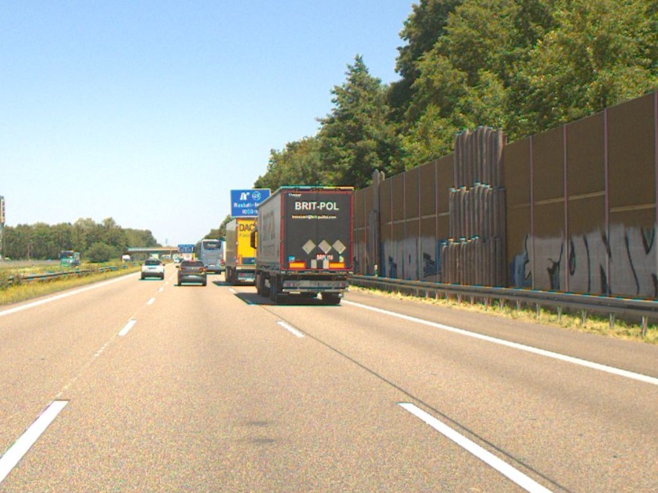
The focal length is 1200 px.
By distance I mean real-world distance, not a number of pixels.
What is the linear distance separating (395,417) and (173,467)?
11.8ft

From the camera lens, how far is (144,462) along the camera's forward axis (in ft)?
29.7

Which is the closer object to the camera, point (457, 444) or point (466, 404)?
point (457, 444)

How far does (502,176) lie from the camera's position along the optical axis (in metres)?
50.0

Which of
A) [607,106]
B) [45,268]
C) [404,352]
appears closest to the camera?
[404,352]

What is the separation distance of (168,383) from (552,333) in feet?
44.3

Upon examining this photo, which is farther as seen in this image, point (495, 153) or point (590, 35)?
point (495, 153)

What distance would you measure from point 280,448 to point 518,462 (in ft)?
6.33

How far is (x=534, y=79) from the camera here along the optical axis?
1707 inches

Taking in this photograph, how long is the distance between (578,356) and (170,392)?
8.67 m

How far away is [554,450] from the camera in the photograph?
33.2 feet

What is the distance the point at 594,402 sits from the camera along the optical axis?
1366cm

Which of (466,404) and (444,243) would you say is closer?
(466,404)

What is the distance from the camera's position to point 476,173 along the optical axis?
50808 millimetres

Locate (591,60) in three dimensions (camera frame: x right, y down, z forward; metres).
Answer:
(8.91, -6.06, 41.98)

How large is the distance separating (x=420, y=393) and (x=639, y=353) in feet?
27.0

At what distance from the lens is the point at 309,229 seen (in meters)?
41.0

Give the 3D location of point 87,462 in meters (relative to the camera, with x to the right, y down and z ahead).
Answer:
(-1.87, 1.59, 9.13)

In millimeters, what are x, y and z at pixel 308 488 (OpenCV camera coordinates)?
(-147, 1581, 8228)

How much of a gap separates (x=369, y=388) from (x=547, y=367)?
415cm

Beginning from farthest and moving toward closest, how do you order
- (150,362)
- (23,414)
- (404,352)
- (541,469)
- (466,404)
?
1. (404,352)
2. (150,362)
3. (466,404)
4. (23,414)
5. (541,469)

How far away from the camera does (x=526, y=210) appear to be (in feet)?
154

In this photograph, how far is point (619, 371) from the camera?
17714mm
